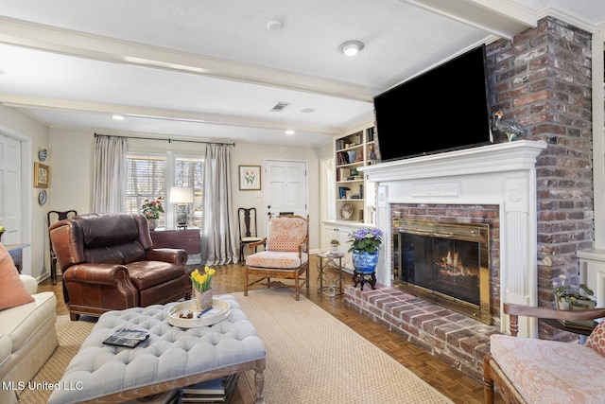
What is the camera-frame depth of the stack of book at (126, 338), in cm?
156.1
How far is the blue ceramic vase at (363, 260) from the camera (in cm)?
310.5
